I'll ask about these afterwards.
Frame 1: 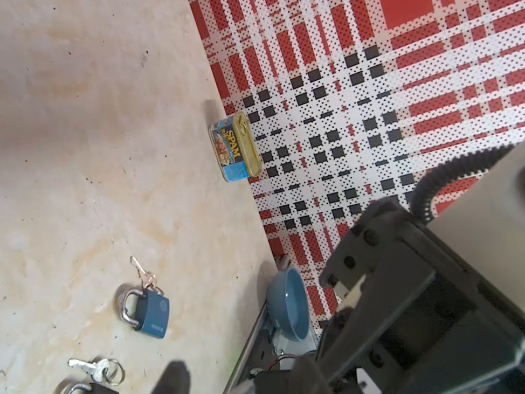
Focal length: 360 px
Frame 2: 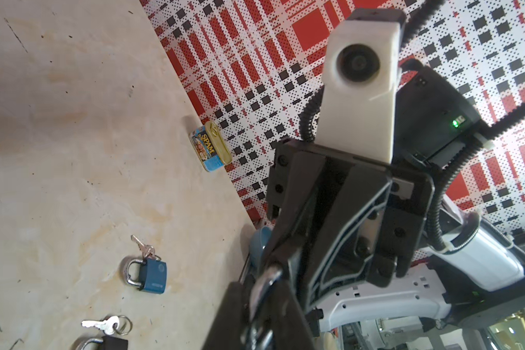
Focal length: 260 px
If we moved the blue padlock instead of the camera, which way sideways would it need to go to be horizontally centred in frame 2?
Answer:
right
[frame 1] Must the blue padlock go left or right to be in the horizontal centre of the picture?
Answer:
right
